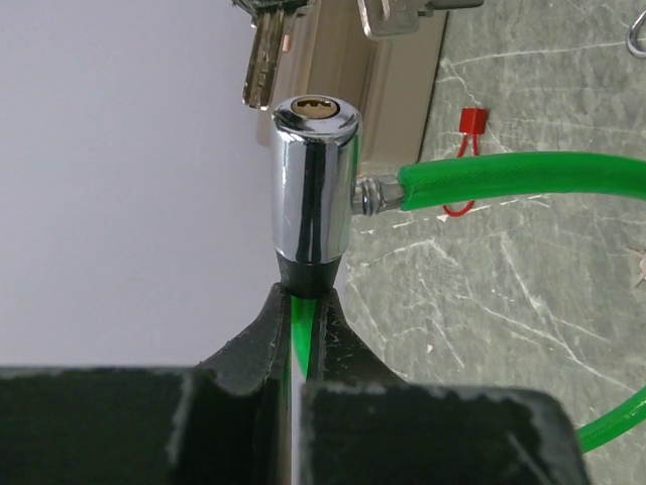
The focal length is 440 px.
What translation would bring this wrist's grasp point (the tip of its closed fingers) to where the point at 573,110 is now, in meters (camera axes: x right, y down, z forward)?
(0.254, -0.150, 0.279)

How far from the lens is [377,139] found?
0.62 metres

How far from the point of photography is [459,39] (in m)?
0.61

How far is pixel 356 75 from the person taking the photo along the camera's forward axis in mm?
605

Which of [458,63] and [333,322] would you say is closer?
[333,322]

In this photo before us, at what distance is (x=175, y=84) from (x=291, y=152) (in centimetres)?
73.9

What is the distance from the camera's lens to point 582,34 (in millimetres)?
429

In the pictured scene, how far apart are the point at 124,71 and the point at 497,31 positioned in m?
0.57

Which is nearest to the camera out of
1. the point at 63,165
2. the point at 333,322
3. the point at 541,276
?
the point at 333,322

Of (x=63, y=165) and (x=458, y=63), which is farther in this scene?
(x=63, y=165)

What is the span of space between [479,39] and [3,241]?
72.7 centimetres

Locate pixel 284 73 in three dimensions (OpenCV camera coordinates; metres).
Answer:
(-0.058, -0.252, 0.650)

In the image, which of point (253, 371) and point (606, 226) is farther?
point (606, 226)

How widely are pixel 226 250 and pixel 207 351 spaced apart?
0.17 meters

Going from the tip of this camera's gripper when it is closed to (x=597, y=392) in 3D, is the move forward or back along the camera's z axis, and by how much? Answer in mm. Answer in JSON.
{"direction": "forward", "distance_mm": 224}

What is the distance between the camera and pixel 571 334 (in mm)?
402

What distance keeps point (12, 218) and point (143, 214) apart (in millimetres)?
181

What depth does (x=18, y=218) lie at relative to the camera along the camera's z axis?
64.7 cm

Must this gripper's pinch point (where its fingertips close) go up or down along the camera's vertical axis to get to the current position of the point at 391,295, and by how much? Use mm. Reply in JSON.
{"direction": "down", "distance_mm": 65}

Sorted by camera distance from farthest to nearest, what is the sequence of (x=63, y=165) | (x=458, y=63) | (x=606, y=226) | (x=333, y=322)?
(x=63, y=165)
(x=458, y=63)
(x=606, y=226)
(x=333, y=322)

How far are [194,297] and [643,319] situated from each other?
61.9 centimetres

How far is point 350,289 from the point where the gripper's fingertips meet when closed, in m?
0.68

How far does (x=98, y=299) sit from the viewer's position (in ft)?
2.24

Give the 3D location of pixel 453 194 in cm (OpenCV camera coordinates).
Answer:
(3.6, -1.3, 11.9)

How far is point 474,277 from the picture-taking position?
52.7 cm

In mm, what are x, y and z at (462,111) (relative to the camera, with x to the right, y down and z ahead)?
(180, -168, 557)

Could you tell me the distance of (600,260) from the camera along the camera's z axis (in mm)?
385
